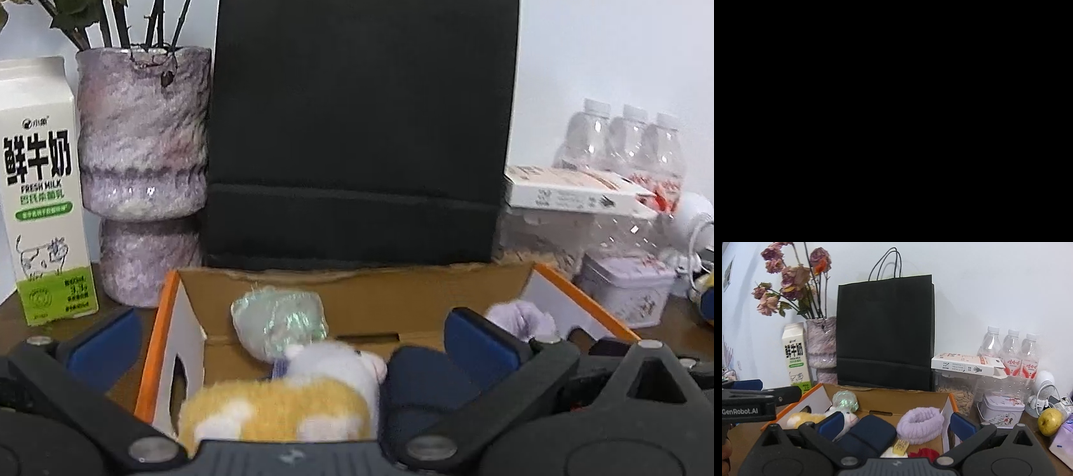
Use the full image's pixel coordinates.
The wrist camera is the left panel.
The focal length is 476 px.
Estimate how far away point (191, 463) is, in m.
0.056
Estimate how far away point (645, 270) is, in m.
0.397
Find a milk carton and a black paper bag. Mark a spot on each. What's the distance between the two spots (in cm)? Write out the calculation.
Milk carton: at (43, 191), depth ≈ 35.6 cm
Black paper bag: at (360, 115), depth ≈ 37.8 cm
Offset across the image ≈ 26.9 cm
Depth offset = 37.8 − 35.6 = 2.2 cm
Straight-line distance = √(offset across the image² + depth offset²) = √(26.9² + 2.2²) = 27.0 cm
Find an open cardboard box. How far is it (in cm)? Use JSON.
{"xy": [360, 290], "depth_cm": 38.1}
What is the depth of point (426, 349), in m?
0.304
